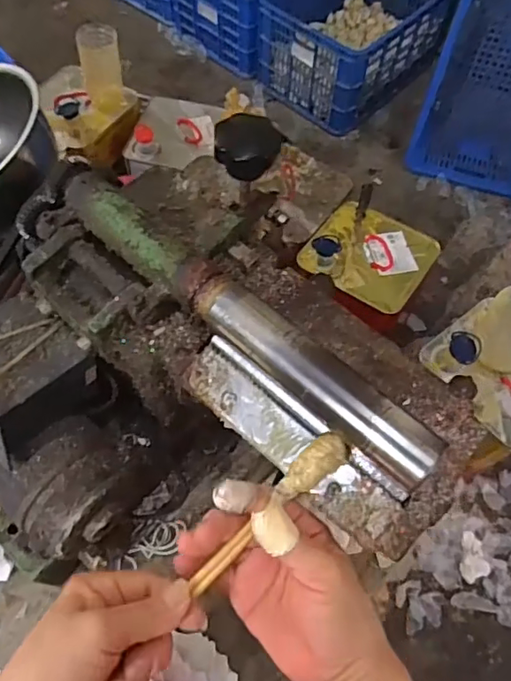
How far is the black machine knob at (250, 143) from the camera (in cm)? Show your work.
Opposite edges: (214, 142), (287, 142)
Real size ≈ 4.7 cm
Apparent size = 287 - 214 = 73 px
Focal length ≈ 530 px
Depth = focal length × real size / apparent size = 530 × 4.7 / 73 = 34.1 cm
